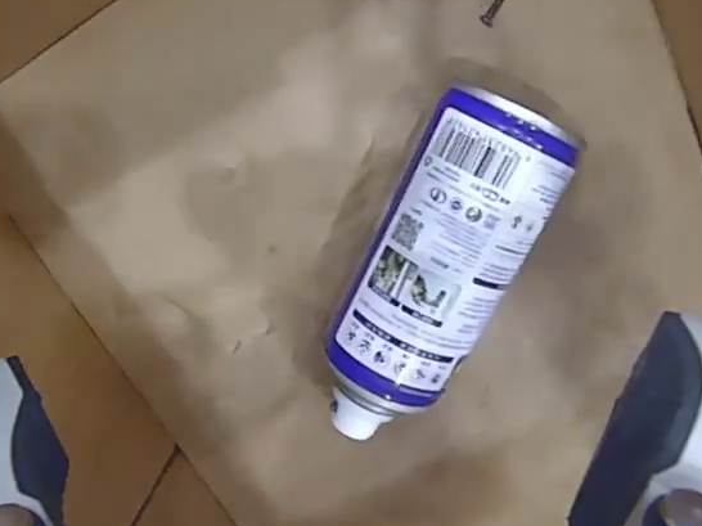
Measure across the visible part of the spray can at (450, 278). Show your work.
Physical span ~ 3.9 cm
Edge pixels: (374, 240), (498, 302)
Span in the image = sqrt((498 - 374)**2 + (302 - 240)**2) = 139 px
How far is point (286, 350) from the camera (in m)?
0.235
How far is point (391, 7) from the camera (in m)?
0.191
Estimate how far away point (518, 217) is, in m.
0.162
